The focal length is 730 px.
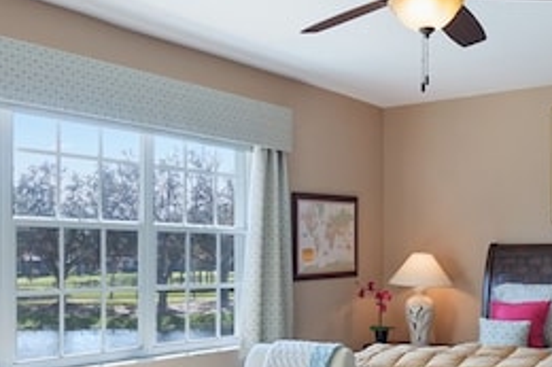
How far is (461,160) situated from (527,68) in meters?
1.10

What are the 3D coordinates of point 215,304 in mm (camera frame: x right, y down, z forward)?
(-405, 830, 4972)

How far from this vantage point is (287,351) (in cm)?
372

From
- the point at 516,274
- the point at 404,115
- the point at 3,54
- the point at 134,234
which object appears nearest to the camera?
the point at 3,54

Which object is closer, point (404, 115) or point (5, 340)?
point (5, 340)

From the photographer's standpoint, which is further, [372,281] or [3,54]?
[372,281]

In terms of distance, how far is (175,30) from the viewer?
4.49 meters

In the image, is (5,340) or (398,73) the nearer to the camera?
(5,340)

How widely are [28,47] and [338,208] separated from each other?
278cm

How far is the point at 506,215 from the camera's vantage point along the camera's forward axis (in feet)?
18.7

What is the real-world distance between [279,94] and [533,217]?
2.18 metres

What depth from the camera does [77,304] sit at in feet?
13.8

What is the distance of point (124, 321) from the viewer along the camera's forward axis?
4.43m

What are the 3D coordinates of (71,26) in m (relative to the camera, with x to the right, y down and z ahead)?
(-1.11, -0.85, 4.21)

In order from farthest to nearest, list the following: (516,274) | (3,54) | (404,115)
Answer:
(404,115), (516,274), (3,54)

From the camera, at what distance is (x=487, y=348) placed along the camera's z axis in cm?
422

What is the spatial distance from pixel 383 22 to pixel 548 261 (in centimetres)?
236

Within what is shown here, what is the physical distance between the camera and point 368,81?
5.62m

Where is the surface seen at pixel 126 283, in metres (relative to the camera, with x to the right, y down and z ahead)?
(-0.89, 0.61, 4.46)

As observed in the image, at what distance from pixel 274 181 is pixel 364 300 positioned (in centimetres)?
157

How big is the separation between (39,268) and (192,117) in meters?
1.32

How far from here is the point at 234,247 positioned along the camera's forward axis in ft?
16.9

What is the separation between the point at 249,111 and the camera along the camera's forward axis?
199 inches
